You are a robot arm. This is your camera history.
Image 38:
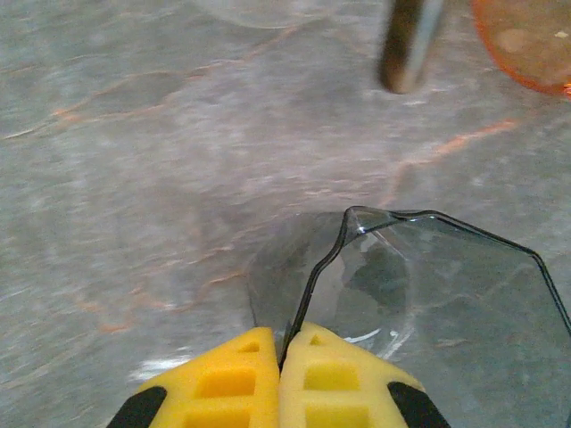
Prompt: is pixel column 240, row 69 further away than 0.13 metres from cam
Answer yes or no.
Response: Yes

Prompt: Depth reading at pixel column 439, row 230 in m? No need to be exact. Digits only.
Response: 0.20

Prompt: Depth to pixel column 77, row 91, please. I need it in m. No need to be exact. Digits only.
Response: 0.16

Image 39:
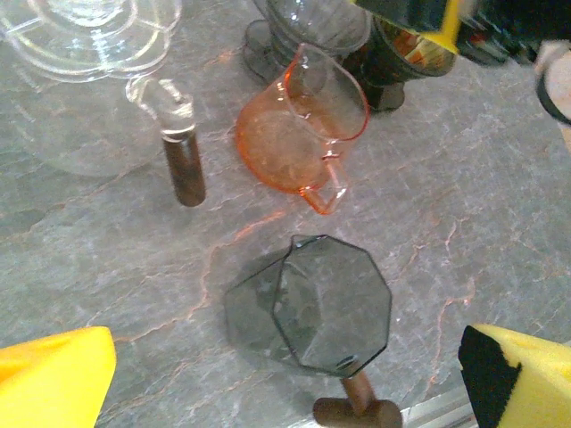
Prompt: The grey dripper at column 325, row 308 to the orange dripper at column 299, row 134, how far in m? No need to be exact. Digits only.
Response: 0.12

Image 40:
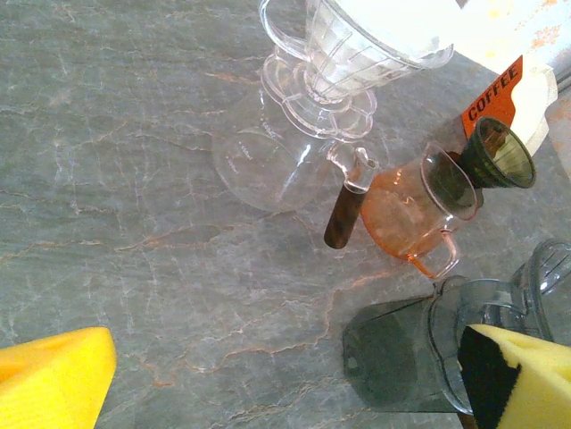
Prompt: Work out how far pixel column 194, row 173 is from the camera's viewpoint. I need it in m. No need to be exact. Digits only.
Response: 0.32

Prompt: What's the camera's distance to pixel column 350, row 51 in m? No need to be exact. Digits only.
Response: 0.19

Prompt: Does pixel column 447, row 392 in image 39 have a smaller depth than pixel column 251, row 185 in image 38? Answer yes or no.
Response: No

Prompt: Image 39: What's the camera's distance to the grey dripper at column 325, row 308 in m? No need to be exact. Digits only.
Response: 0.20

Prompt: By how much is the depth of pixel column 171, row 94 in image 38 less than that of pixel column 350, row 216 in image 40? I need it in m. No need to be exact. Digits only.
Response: 0.12

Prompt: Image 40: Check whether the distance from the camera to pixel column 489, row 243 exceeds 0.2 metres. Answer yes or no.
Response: Yes

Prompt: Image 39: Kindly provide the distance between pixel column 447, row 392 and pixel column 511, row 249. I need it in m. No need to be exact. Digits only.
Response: 0.21

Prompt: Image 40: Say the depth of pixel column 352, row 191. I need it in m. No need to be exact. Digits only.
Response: 0.27

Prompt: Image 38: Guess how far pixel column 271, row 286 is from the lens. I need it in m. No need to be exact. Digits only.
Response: 0.18

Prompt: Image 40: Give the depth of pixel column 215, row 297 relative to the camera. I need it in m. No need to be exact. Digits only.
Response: 0.28

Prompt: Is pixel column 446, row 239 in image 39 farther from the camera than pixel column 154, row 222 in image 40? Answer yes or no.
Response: Yes

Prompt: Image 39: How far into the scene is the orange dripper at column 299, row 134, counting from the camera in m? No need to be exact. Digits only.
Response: 0.25

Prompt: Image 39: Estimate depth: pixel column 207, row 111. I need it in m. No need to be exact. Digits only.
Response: 0.32

